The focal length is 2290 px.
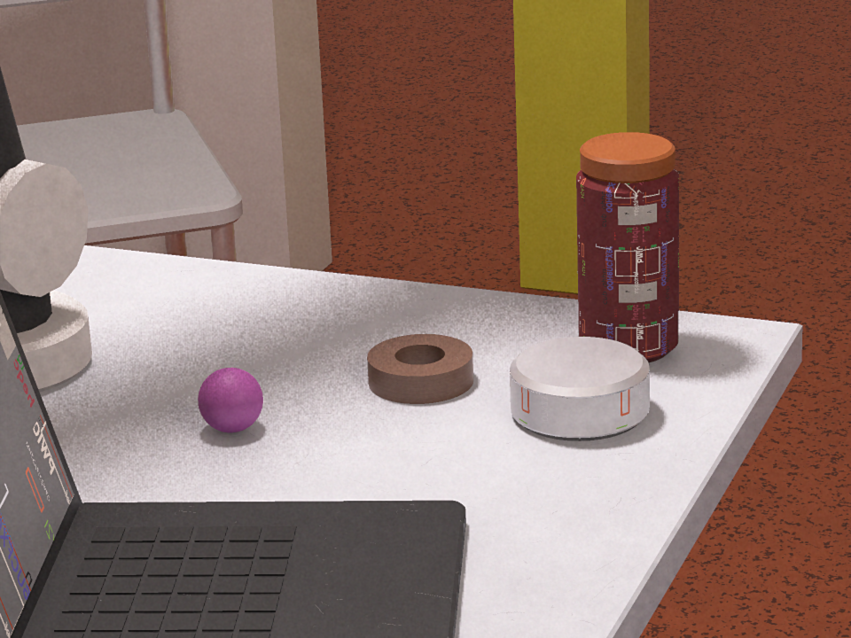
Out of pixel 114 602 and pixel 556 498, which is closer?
pixel 114 602

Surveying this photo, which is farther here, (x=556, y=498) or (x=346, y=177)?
(x=346, y=177)

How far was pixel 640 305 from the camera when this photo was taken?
144.9cm

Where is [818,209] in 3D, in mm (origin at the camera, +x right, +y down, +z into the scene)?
(674, -188, 3931)

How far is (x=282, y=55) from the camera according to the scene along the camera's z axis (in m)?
3.517

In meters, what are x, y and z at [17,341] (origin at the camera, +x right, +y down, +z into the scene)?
(-0.224, 0.012, 1.258)

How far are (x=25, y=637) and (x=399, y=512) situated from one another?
224 millimetres

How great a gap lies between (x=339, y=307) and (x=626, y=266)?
0.234m

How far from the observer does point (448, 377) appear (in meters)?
1.428

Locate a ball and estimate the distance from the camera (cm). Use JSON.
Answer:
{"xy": [230, 400], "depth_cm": 137.8}

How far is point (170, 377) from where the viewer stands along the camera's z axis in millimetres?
1482

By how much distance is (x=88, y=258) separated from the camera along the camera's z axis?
168.9 cm

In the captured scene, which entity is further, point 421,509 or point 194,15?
point 194,15

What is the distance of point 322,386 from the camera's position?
1.459 m

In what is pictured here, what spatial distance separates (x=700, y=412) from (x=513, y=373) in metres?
0.118

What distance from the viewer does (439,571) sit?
3.955ft

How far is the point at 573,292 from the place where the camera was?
361.8 centimetres

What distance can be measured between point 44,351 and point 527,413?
31.7cm
